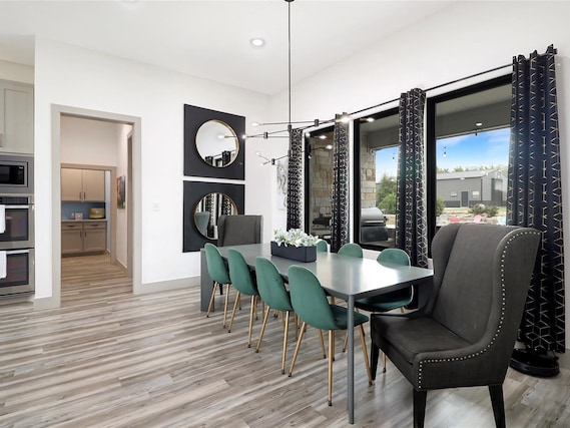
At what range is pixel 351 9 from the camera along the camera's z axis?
3.22 m

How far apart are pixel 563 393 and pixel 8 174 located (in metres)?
5.79

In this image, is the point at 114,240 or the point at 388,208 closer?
the point at 388,208

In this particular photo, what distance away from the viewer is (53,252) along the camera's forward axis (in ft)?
12.2

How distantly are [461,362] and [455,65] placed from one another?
277 cm

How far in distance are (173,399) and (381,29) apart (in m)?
4.09

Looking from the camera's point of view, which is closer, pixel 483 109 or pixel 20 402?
pixel 20 402

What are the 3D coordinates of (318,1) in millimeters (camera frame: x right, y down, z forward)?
(320, -2093, 3090)

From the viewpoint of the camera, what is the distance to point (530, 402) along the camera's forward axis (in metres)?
2.03

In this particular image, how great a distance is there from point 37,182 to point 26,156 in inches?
23.0

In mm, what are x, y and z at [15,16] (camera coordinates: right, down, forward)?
(-2873, -2102, 3205)

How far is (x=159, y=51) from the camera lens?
13.3ft

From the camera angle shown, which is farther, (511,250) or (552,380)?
(552,380)

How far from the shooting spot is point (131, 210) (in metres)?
4.69

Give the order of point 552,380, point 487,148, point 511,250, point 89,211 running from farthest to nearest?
point 89,211
point 487,148
point 552,380
point 511,250

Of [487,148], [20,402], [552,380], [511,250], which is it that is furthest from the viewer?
[487,148]

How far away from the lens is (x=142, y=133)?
439 cm

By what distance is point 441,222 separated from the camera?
134 inches

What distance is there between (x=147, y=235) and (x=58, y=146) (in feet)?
5.12

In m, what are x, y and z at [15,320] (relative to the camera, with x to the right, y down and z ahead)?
(-3.01, 1.18, 3.35)

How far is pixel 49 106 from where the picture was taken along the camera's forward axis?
3.67m

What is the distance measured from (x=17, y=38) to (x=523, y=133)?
17.7 ft

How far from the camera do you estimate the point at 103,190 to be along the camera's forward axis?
8.00 meters
